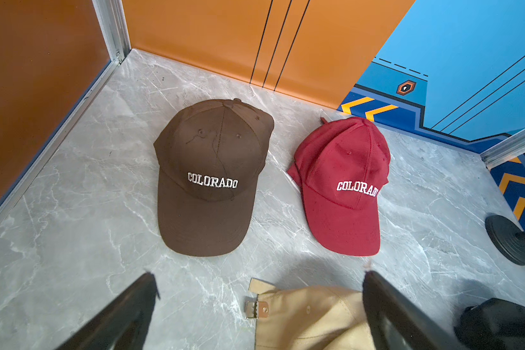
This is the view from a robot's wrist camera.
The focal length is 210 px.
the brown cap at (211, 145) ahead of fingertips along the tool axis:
8.6 inches.
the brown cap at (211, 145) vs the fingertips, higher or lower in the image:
Higher.
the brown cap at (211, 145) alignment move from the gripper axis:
Left 2.7 inches and down 1.1 inches.
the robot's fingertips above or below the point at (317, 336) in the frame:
Above.
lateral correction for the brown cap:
Left 2.7 inches.
